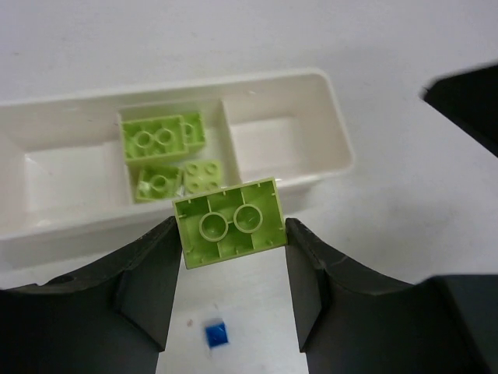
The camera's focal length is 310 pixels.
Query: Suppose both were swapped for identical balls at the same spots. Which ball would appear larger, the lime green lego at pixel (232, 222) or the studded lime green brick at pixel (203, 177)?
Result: the lime green lego
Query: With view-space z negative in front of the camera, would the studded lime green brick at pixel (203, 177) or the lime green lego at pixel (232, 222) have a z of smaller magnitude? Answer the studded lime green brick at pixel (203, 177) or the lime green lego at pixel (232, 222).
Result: the lime green lego
